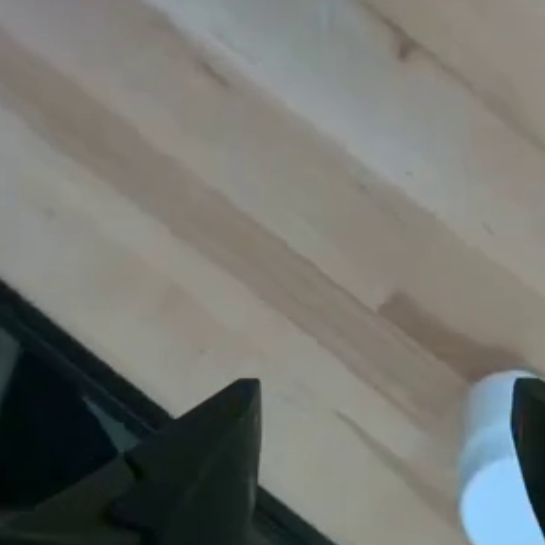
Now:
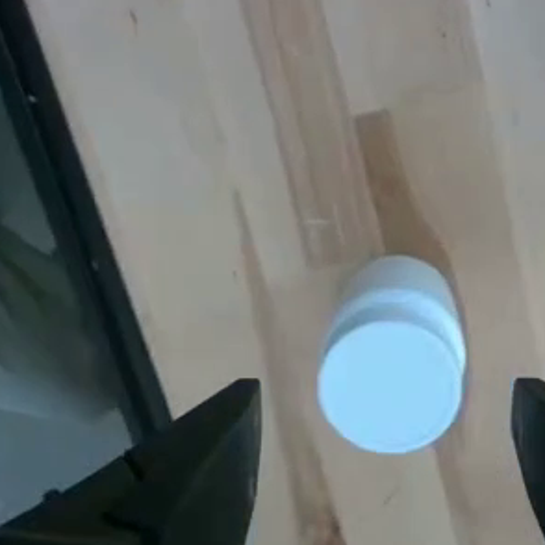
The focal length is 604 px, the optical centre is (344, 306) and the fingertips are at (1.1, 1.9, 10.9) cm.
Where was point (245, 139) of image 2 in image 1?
[318, 374]
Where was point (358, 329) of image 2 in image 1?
[482, 469]
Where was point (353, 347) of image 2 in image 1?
[483, 488]
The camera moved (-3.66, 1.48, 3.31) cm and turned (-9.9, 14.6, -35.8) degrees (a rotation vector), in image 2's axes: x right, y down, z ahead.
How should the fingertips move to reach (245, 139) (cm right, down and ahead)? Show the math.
Match in image 1: (318, 374)
Lens distortion: small
Without the rotation = (318, 374) rotated by (9.9, -14.6, 35.8) degrees = (164, 198)
Disparity in x = 164 - 245 = -81 px
Pixels from centre = 164 - 344 = -180 px
Depth = (focal length * move right - pixels from centre * move ahead) / disparity = (604 * (-3.66) - (-180) * 3.31) / (-81) = (-2210.64 - (-595.8)) / (-81) = -1614.84 / (-81) = 19.9 cm
Right of the camera = (x - centre x) * depth / focal length = (245 - 344) * 19.9 / 604 = -3.3 cm
Down from the camera = (y - centre y) * depth / focal length = (139 - 306) * 19.9 / 604 = -5.5 cm
Offset = (right, down, depth) - fingertips = (-3.3, -5.5, 19.9) - (1.1, 1.9, 10.9) = (-4.4, -7.4, 9.0) cm
Between the fingers? no
